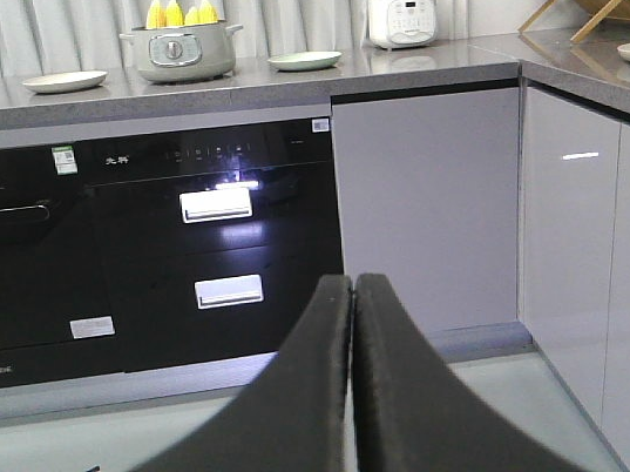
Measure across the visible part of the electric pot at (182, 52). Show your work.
Real span ~ 23.5 cm
Endpoints: (135, 56), (232, 48)
Span in pixels = sqrt((232 - 135)**2 + (56 - 48)**2) = 97 px
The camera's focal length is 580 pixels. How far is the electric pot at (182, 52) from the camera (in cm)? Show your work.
Distance = focal length * real span / span in pixels = 580 * 23.5 / 97 = 140.5 cm
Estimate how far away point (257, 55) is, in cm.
194.6
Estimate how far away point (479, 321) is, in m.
1.633
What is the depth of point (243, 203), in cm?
144.3
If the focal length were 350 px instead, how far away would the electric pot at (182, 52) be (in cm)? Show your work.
Distance = focal length * real span / span in pixels = 350 * 23.5 / 97 = 84.8 cm
